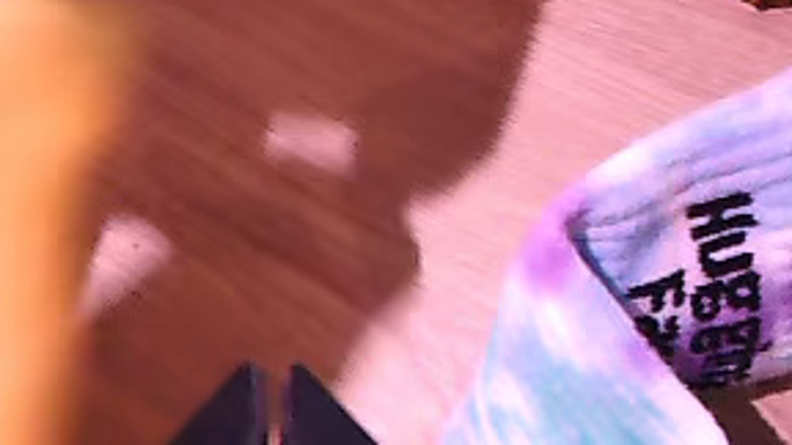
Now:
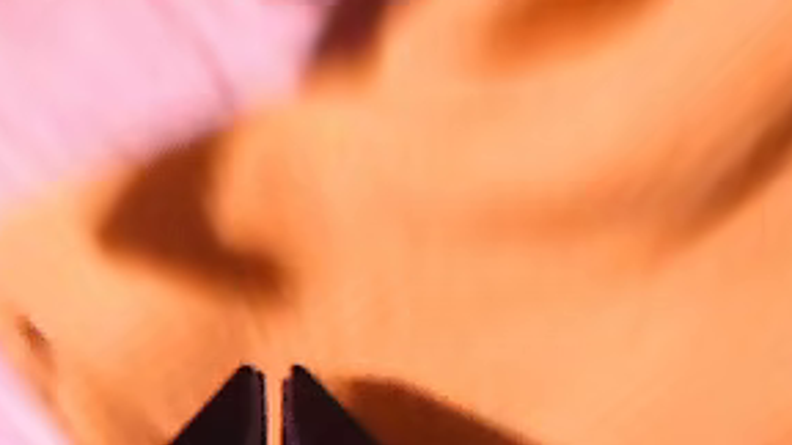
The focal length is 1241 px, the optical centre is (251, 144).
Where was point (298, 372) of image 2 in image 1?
on the gripper
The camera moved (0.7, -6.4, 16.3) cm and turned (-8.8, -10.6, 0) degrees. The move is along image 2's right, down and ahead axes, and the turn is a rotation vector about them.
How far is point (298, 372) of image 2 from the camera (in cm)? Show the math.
In image 1: it moves with the camera, so can't triangulate
Depth by eye: about 13.0 cm
